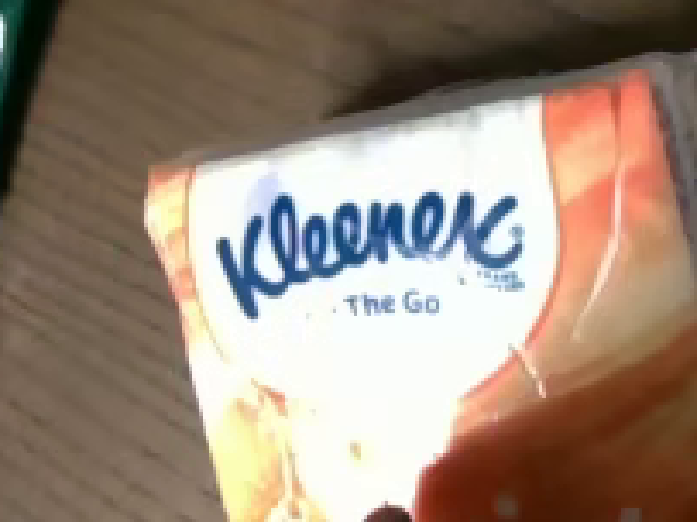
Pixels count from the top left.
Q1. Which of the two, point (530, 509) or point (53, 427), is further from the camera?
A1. point (53, 427)

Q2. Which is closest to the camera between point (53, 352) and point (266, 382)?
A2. point (266, 382)

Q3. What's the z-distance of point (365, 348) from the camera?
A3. 9.9 centimeters

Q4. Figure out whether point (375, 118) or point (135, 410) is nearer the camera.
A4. point (375, 118)

